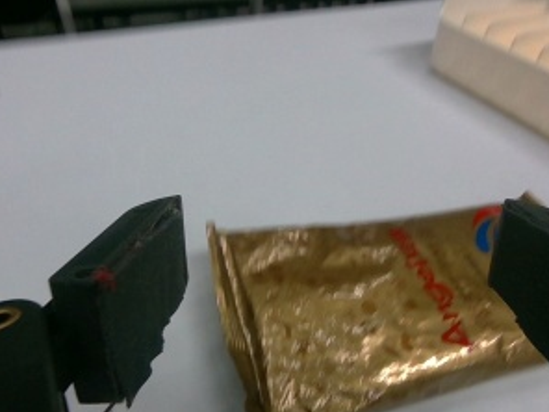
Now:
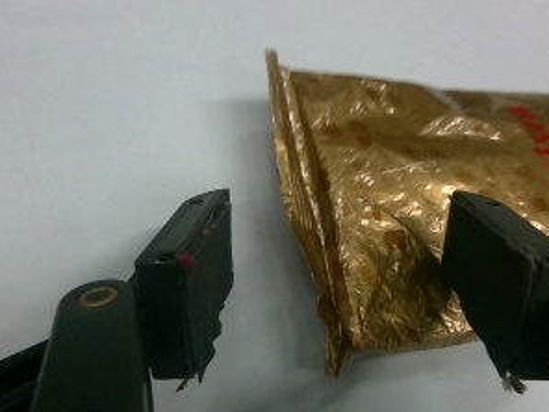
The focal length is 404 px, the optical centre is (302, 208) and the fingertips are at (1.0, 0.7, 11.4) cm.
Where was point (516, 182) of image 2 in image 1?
[392, 293]
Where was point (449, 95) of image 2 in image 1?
[346, 231]
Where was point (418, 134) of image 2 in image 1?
[319, 267]
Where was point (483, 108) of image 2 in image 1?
[370, 237]
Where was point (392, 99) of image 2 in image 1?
[302, 242]
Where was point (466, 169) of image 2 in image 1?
[354, 289]
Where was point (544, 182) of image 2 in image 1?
[413, 288]
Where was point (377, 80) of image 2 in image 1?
[291, 228]
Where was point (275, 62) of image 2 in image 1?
[213, 229]
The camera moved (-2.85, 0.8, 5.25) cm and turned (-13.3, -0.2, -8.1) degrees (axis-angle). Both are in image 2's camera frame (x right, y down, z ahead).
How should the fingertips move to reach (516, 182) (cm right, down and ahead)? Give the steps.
In image 1: (392, 293)
Lens distortion: small
With the camera's turn undone = (392, 293) rotated by (13.3, 0.2, 8.1) degrees = (385, 210)
Shift in x = 385 − 516 = -131 px
Pixels from centre = 385 − 302 = 83 px
Depth = (focal length × move right − pixels from centre × move ahead) ÷ shift = (404 × (-2.85) − 83 × 5.25) ÷ (-131) = (-1151.4 − 435.75) ÷ (-131) = -1587.15 ÷ (-131) = 12.1 cm
Right of the camera = (x − centre x) × depth ÷ focal length = (516 − 302) × 12.1 ÷ 404 = 6.4 cm
Down from the camera = (y − centre y) × depth ÷ focal length = (182 − 208) × 12.1 ÷ 404 = -0.8 cm
Offset = (right, down, depth) − fingertips = (6.4, -0.8, 12.1) − (1.0, 0.7, 11.4) = (5.4, -1.5, 0.7) cm
Between the fingers? no
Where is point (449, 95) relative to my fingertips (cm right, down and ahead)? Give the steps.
In image 1: (346, 231)
Lens distortion: small
With the camera's turn undone = (346, 231) rotated by (13.3, 0.2, 8.1) degrees = (351, 143)
Shift in x = 351 − 449 = -98 px
Pixels from centre = 351 − 302 = 49 px
Depth = (focal length × move right − pixels from centre × move ahead) ÷ shift = (404 × (-2.85) − 49 × 5.25) ÷ (-98) = (-1151.4 − 257.25) ÷ (-98) = -1408.65 ÷ (-98) = 14.4 cm
Right of the camera = (x − centre x) × depth ÷ focal length = (449 − 302) × 14.4 ÷ 404 = 5.2 cm
Down from the camera = (y − centre y) × depth ÷ focal length = (95 − 208) × 14.4 ÷ 404 = -4.0 cm
Offset = (right, down, depth) − fingertips = (5.2, -4.0, 14.4) − (1.0, 0.7, 11.4) = (4.2, -4.7, 3.0) cm
Between the fingers? no
